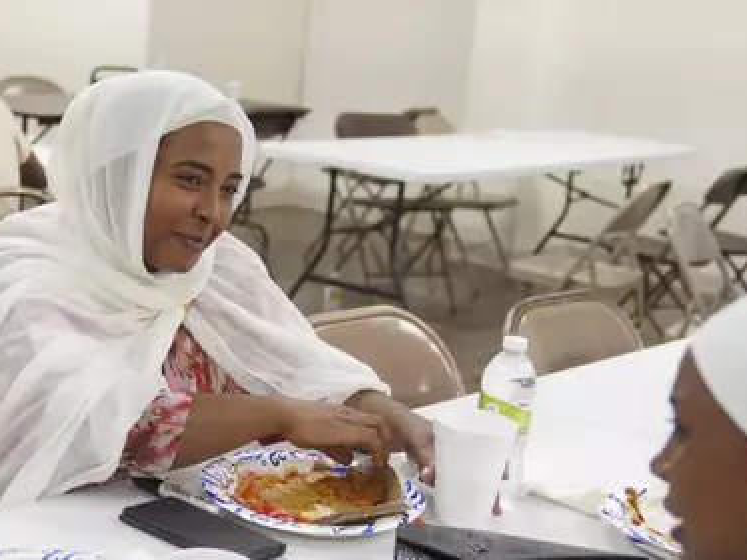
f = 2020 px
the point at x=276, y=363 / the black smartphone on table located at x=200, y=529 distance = 2 feet.
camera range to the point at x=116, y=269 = 7 feet.
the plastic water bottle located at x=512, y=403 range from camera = 7 feet.
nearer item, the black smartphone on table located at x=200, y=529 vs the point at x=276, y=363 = The black smartphone on table located at x=200, y=529.
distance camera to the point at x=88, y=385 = 7 feet.
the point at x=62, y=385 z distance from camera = 7 feet.
